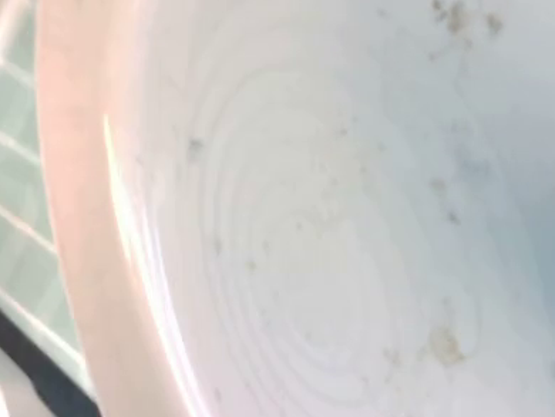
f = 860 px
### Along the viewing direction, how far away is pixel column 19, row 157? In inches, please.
~20.7 inches.

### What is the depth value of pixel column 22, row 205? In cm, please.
~51.9 centimeters.

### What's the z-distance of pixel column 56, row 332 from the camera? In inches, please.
~19.2 inches.

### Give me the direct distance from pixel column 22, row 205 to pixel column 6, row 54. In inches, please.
~3.9 inches.

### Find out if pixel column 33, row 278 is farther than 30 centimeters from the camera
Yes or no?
Yes.

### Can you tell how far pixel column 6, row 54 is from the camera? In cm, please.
~54.7 centimeters.

